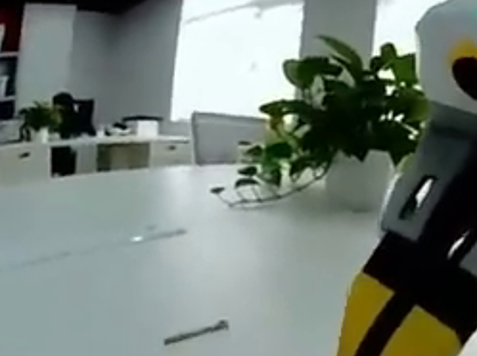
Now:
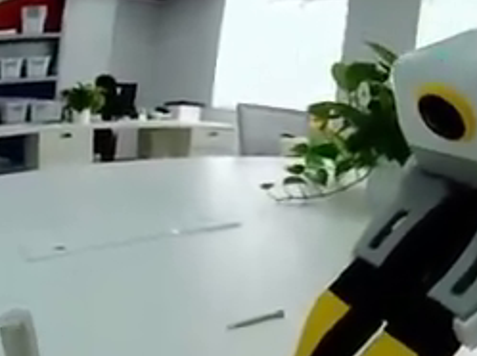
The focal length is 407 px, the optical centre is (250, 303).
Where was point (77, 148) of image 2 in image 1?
[35, 166]
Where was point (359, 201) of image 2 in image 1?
[317, 200]
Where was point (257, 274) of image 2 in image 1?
[202, 281]
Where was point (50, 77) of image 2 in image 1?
[8, 97]
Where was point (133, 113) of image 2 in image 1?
[90, 130]
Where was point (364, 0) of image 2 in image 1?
[320, 5]
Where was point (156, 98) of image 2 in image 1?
[113, 114]
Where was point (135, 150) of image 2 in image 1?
[94, 166]
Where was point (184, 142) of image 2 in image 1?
[143, 156]
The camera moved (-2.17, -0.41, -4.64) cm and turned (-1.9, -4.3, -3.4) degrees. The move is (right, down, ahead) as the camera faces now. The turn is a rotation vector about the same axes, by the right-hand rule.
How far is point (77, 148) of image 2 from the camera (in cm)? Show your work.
Same point in image 1: (35, 166)
Lens distortion: too large to triangulate
Depth by eye ≈ 255.3 cm
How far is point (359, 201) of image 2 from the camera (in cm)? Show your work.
Same point in image 1: (317, 200)
Lens distortion: too large to triangulate
Depth by eye ≈ 83.3 cm
